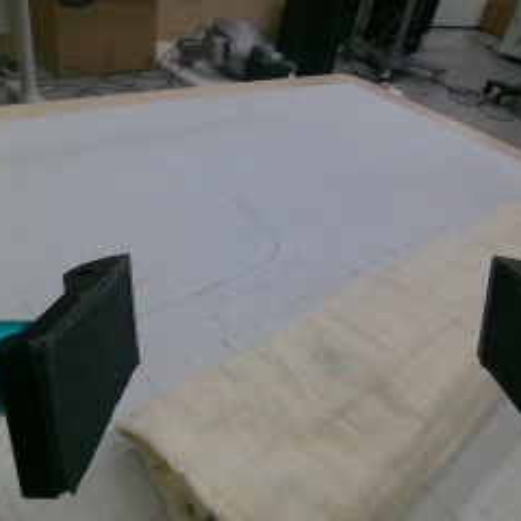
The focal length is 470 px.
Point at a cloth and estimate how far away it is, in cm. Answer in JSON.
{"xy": [367, 380], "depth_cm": 18.0}
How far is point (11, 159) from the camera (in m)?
0.31
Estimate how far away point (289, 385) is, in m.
0.17
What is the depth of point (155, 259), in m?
0.25
